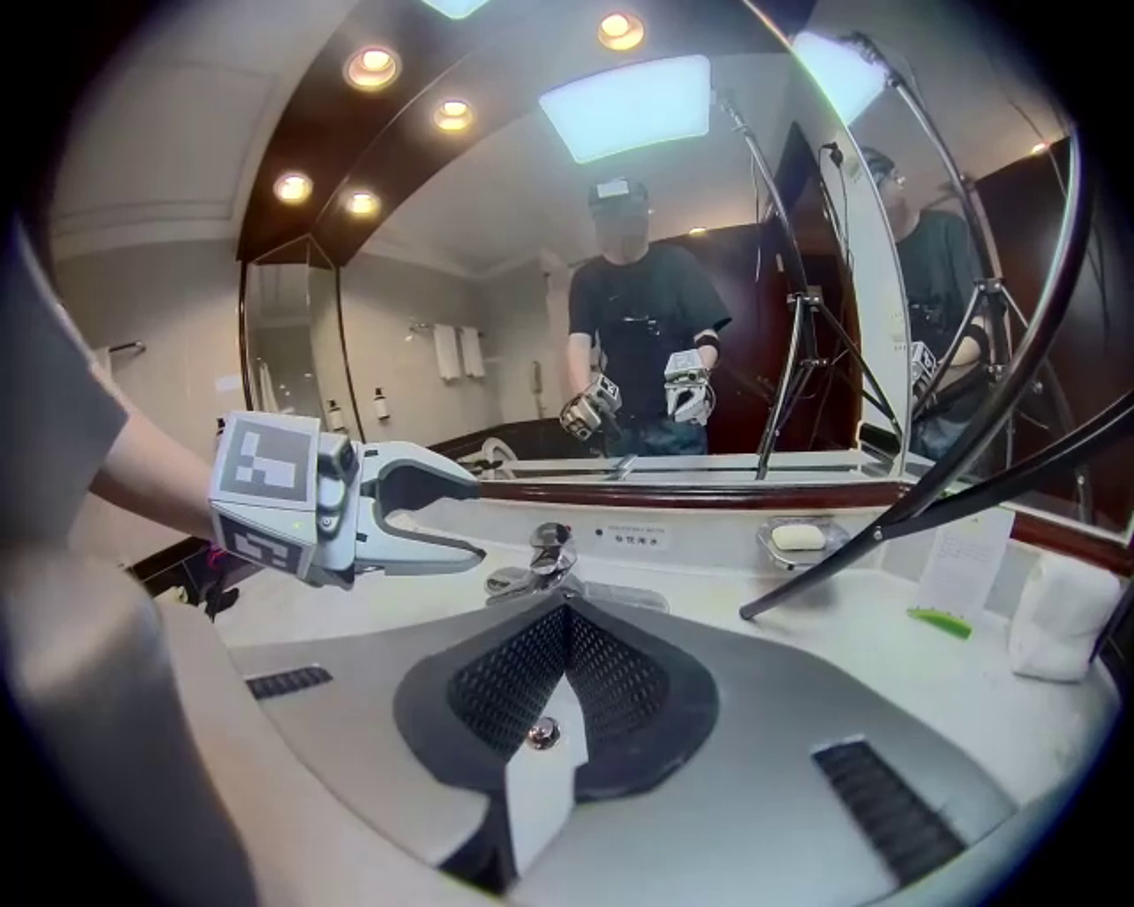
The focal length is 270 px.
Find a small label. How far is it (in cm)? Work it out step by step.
Location: (644, 537)
Endpoints: (601, 536), (668, 536)
Apparent size = 668 − 601 = 67 px
True size ≈ 10.0 cm
Depth = focal length × true size / apparent size = 270 × 10.0 / 67 = 40.3 cm
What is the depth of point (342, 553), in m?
0.14
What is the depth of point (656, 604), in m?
0.30
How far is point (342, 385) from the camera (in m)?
1.12
